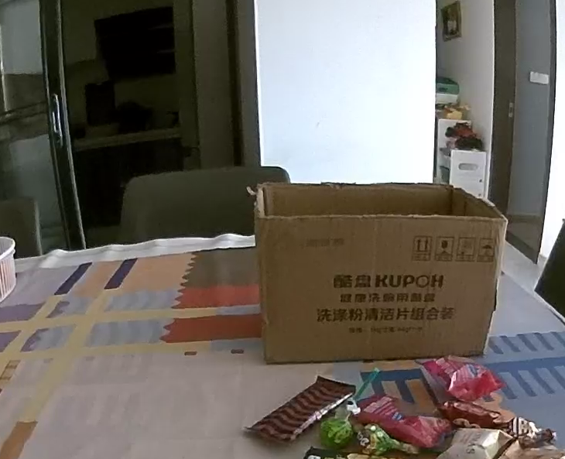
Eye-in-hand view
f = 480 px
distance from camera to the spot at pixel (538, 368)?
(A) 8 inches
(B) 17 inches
(B)
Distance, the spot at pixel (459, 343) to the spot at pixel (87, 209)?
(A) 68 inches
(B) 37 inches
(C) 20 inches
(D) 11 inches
(A)
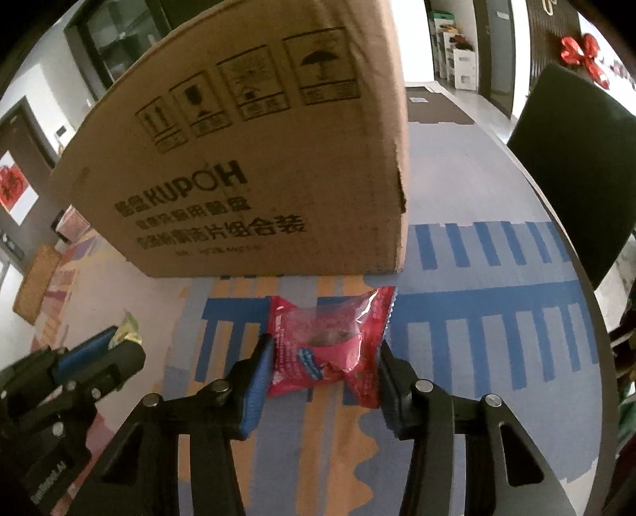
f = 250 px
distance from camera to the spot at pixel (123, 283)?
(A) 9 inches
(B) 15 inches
(A)
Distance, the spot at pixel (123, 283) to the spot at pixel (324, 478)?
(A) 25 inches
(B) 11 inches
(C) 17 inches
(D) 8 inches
(B)
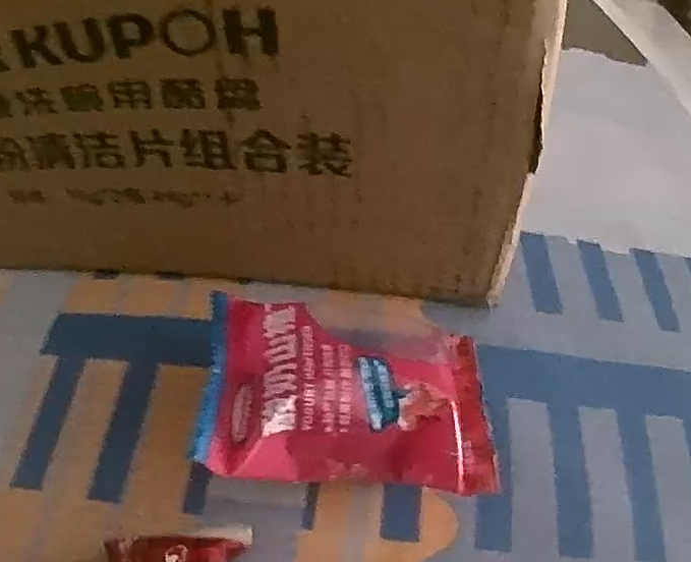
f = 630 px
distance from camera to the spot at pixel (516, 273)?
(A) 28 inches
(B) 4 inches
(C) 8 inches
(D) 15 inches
(C)
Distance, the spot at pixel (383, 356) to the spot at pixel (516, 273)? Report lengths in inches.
3 inches
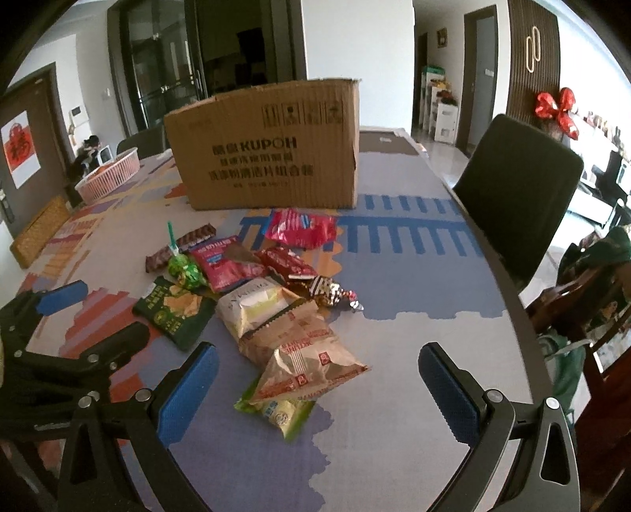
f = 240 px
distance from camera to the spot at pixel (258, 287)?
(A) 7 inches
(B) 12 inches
(A)
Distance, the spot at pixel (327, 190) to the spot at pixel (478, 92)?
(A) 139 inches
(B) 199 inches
(A)
